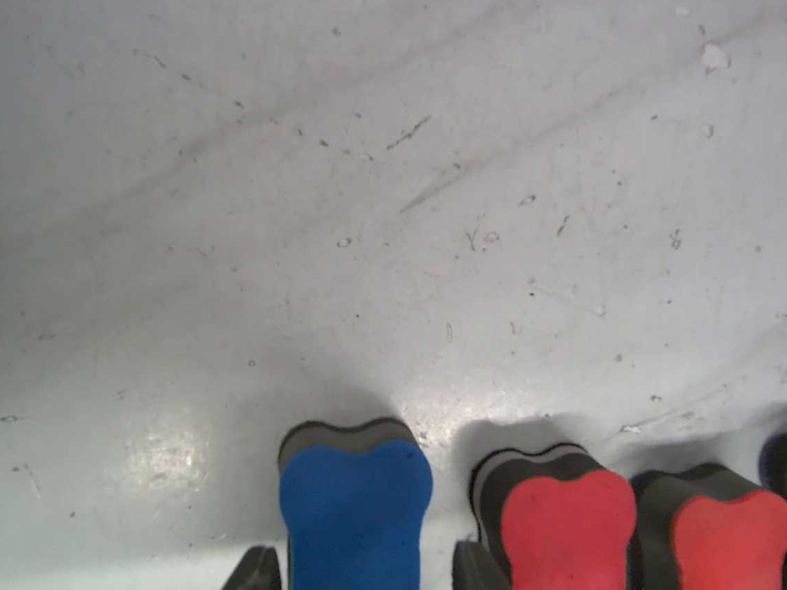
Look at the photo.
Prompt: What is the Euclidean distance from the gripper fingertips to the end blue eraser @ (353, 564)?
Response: 0.6 cm

